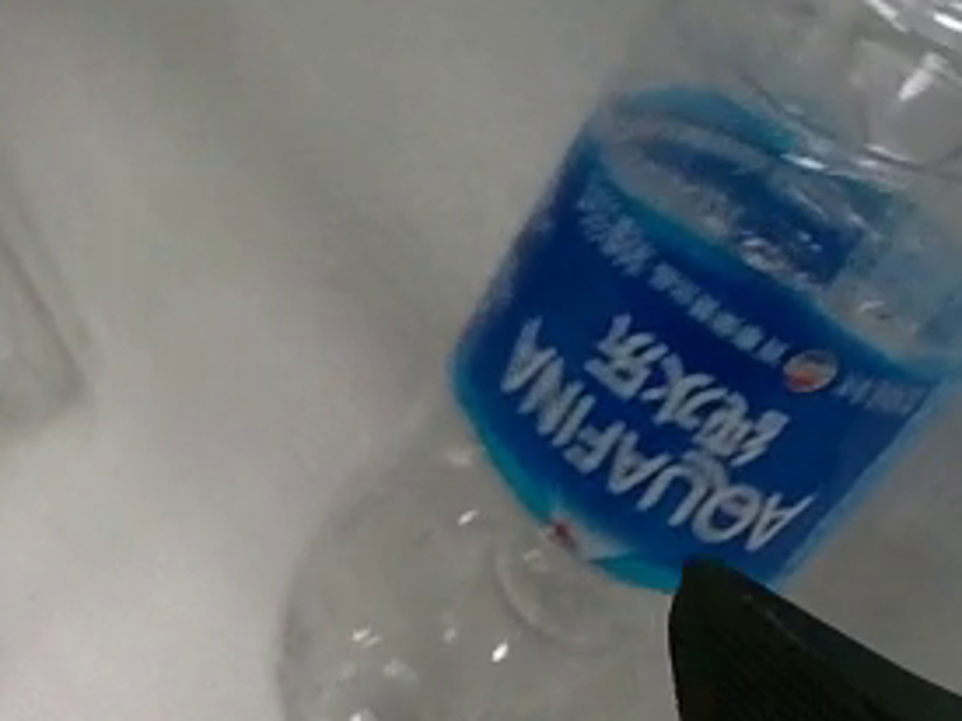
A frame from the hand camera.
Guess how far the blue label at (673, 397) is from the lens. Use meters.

I'd say 0.159 meters.

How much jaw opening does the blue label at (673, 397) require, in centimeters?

I'd say 5.1 centimeters.

